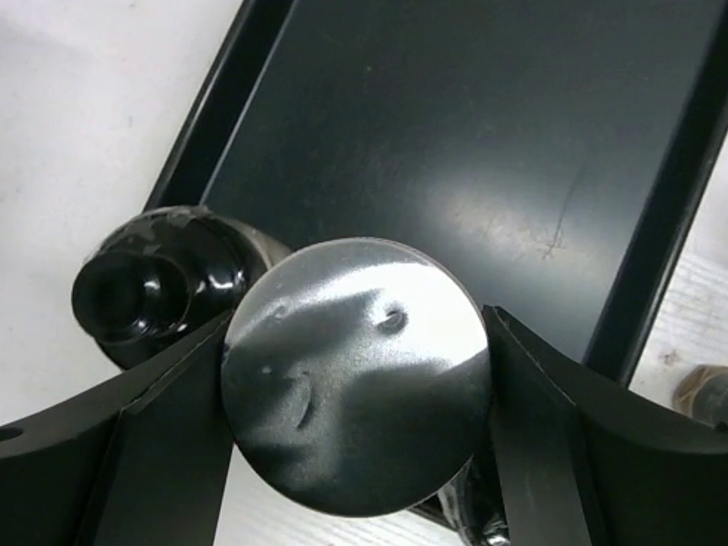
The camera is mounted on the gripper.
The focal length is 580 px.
[INFO] the surface at (153, 267) depth value: 15.9 centimeters.
[INFO] nearer of the surface at (595, 17) and the surface at (42, 420): The surface at (42, 420).
[INFO] the surface at (43, 125) depth: 30.9 centimeters.
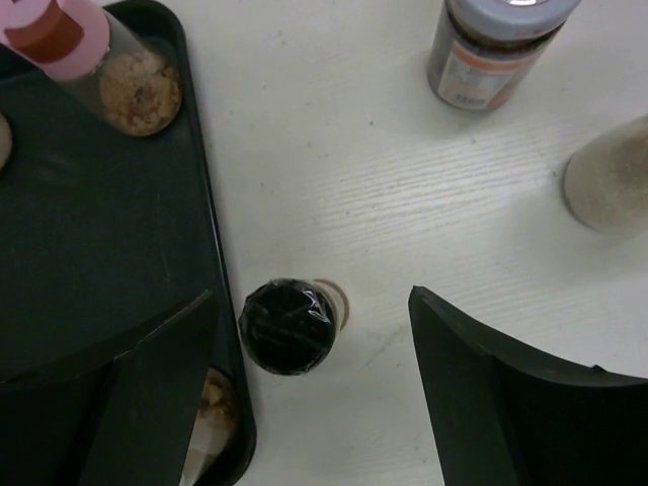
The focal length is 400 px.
[INFO] the surface at (319, 329) depth value: 16.4 centimeters.
[INFO] nearer of the surface at (565, 361) and the surface at (268, 112): The surface at (565, 361).
[INFO] the surface at (510, 272) depth: 25.7 centimeters.
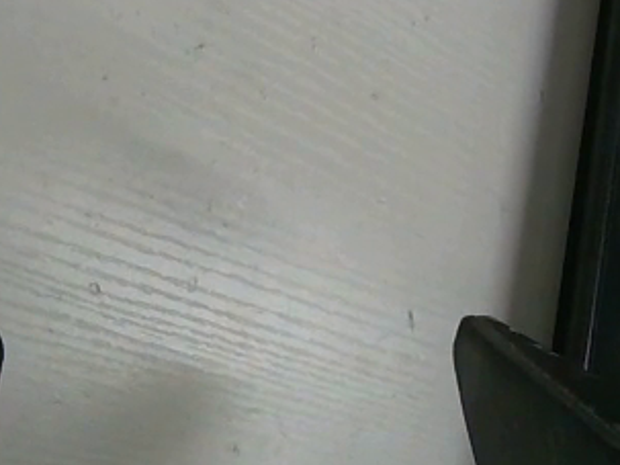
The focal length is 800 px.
[INFO] the surface at (136, 150) depth value: 19.1 centimeters.
[INFO] nearer of the surface at (76, 89) and the surface at (389, 187): The surface at (76, 89).
[INFO] the surface at (43, 322) depth: 17.3 centimeters.
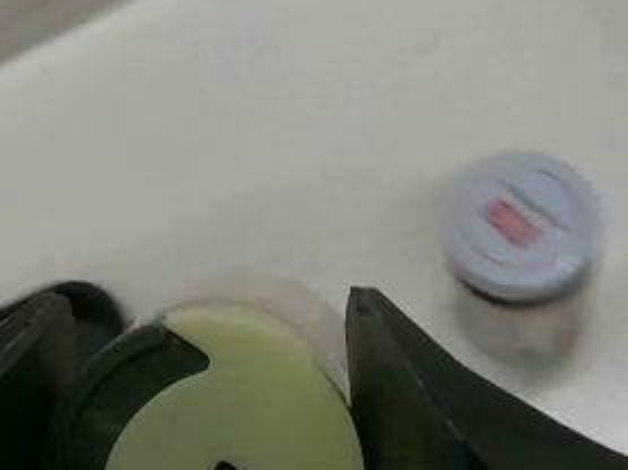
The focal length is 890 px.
[INFO] the surface at (380, 360) depth value: 11.5 centimeters.
[INFO] nearer of the surface at (400, 170) and the surface at (32, 89): The surface at (400, 170).
[INFO] the surface at (37, 265) depth: 51.1 centimeters.
